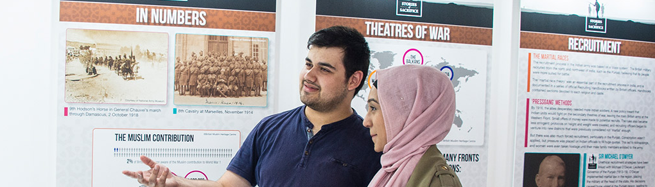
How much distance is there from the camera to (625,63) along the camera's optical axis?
3.50 metres

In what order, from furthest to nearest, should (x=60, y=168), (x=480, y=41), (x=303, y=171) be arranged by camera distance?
(x=480, y=41), (x=60, y=168), (x=303, y=171)

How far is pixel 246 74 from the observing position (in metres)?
2.68

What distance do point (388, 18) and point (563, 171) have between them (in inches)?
59.5

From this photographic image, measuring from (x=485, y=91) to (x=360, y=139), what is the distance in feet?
4.23

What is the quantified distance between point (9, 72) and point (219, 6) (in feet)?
3.53

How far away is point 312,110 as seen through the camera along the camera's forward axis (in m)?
2.24

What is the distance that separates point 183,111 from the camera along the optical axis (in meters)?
2.62

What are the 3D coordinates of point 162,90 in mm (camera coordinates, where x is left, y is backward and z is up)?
(844, -2581, 16)

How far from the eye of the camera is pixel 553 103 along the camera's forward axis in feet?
10.9

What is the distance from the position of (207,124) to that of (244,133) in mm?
204

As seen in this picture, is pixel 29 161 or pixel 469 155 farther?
pixel 469 155

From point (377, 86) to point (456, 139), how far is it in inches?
58.4

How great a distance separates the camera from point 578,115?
3.39 m

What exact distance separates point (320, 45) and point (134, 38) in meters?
1.01

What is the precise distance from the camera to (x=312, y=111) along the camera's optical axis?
223 cm

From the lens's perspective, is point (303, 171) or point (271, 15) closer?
point (303, 171)

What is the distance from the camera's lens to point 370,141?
2.15 metres

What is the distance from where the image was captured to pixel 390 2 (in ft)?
9.69

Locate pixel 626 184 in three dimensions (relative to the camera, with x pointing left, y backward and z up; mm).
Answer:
(-1927, -3535, -587)

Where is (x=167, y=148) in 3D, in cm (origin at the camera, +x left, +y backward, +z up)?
(83, -261, -29)

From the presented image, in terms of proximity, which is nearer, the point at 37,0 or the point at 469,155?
the point at 37,0

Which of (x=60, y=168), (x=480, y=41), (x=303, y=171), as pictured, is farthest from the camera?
(x=480, y=41)
